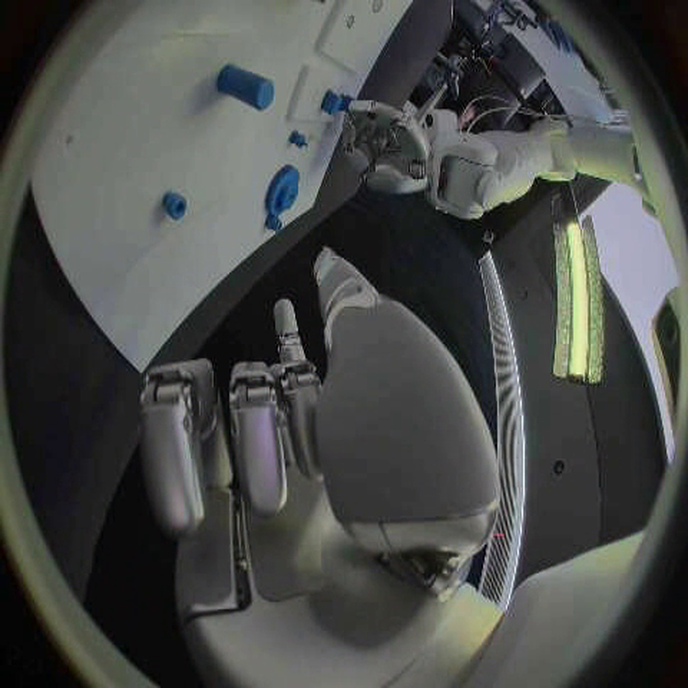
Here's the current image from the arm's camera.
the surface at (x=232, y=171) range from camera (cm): 13.7
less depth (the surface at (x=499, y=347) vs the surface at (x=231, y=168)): surface at (x=231, y=168)
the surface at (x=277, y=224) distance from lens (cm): 25.9
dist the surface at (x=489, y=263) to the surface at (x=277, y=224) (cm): 271.8
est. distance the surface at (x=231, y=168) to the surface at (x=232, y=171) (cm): 0.4
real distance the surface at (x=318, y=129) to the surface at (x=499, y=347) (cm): 186.5
